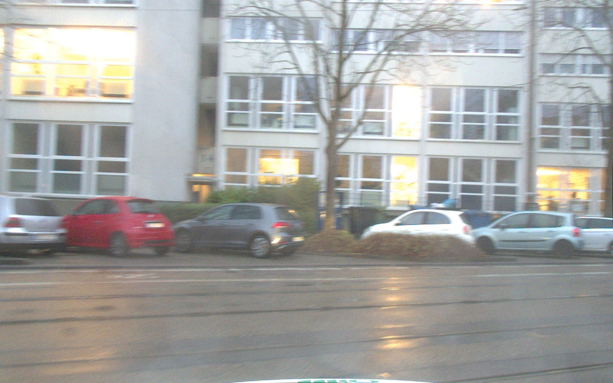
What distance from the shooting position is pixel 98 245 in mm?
13316

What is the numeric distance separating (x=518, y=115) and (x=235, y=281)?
23643 mm

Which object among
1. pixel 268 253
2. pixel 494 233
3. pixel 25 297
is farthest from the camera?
pixel 494 233

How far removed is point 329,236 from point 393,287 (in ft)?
23.8

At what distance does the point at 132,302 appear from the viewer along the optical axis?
705 centimetres

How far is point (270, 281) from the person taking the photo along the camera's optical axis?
375 inches

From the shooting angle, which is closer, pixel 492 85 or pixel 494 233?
pixel 494 233

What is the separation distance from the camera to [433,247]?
15.1 meters

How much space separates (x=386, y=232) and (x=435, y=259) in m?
1.94

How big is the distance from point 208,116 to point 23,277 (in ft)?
73.3

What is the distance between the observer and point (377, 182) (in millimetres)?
28676

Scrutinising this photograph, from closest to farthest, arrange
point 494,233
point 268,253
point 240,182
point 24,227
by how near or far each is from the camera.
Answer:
point 24,227
point 268,253
point 494,233
point 240,182

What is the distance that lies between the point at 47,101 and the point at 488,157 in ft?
71.5

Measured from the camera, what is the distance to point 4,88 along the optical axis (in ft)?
68.8

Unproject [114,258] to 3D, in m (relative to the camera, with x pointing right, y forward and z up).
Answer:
(-4.79, 12.57, -1.63)

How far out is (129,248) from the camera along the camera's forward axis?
42.2ft

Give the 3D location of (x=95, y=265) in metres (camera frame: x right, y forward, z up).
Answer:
(-4.65, 11.10, -1.57)

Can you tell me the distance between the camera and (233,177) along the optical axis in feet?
99.4

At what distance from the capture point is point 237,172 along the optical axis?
90.3 feet

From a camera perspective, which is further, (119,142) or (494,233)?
(119,142)

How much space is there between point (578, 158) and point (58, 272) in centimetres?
3049

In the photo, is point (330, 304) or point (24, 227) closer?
point (330, 304)

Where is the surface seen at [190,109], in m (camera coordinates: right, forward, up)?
(-6.37, 27.04, 3.96)
